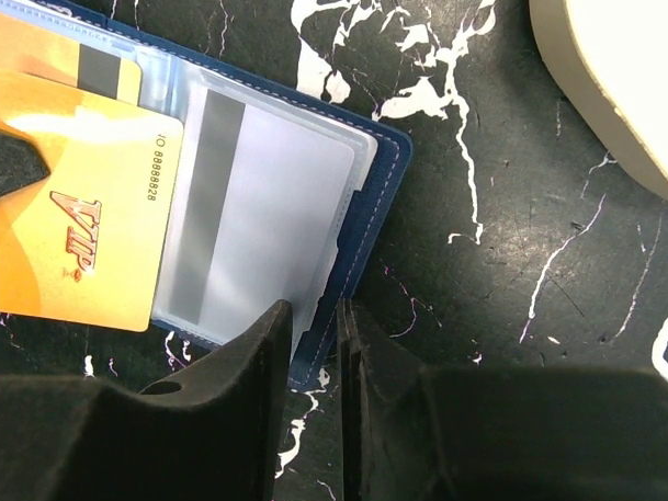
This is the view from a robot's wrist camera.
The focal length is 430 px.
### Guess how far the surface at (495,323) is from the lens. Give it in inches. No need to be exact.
6 in.

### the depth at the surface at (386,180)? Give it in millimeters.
133 mm.

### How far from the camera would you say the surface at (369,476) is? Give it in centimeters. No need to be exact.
7 cm.

